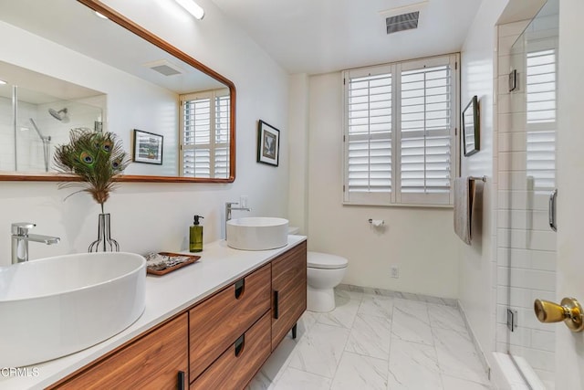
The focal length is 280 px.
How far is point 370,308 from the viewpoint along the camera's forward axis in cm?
257

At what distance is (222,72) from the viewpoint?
6.34 ft

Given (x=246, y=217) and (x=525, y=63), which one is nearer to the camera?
(x=525, y=63)

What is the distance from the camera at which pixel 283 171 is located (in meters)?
2.90

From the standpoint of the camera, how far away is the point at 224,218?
198 centimetres

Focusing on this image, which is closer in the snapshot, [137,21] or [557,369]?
[557,369]

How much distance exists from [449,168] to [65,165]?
2.75 metres

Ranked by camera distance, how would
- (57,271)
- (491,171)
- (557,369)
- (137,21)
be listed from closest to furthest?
(557,369) < (57,271) < (137,21) < (491,171)

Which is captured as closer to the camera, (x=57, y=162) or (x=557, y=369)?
(x=557, y=369)

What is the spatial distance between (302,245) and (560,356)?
1451 mm

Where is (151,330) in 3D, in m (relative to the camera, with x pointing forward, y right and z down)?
(0.78, -0.39, 0.37)

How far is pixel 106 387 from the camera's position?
66 cm

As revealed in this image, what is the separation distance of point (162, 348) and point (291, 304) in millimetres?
1078

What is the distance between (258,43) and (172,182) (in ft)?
5.02

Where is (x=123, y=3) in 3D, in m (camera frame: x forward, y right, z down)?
(1.26, -0.75, -0.86)

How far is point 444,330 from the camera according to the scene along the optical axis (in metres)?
2.19

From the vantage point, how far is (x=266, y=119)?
2.55m

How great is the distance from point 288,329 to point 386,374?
64 centimetres

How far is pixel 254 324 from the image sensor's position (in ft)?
4.47

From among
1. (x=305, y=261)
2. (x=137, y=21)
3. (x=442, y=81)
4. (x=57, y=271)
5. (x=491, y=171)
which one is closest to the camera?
(x=57, y=271)

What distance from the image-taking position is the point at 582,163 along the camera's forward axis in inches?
21.4

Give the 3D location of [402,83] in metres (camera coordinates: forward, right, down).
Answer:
(2.72, 1.07, -1.07)

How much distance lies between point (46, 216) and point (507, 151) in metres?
2.17
